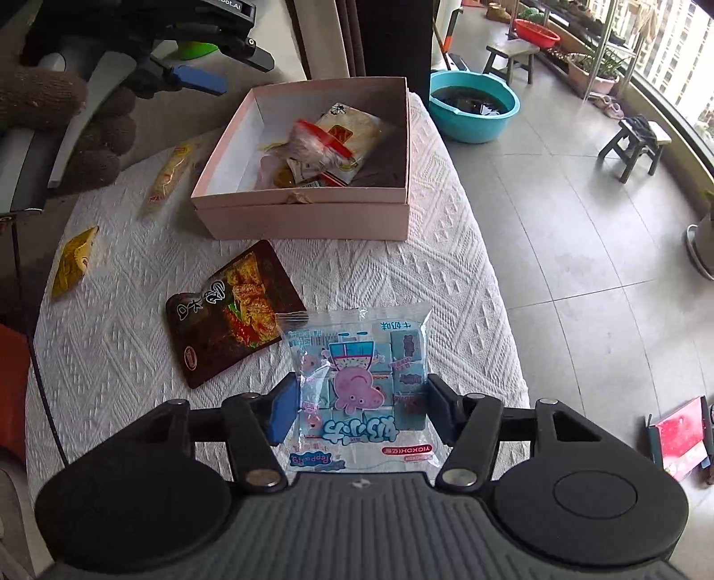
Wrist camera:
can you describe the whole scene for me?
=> a black gripper is holding or reaching around a clear packet with a pink cartoon pig on it, over a table with a white textured cloth. a dark food packet, a couple of small yellow wrapped items and an open pale pink box with more packets in it are also on the table, and another gripper comes in from the upper left. beyond the table there's a grey tiled floor with a teal basin, small stools and some plants by a window.
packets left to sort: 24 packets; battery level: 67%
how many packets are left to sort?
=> there are 24 packets left to sort.
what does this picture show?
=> a gripper's view of a cloth-covered table with colorful packets and an open pink box, in a room with a grey tiled floor.
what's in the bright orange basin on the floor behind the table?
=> the basin is teal, not orange, with dark liquid-looking contents
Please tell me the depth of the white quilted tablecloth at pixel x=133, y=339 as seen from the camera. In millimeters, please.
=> 290 millimetres
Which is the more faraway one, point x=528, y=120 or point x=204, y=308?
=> point x=528, y=120
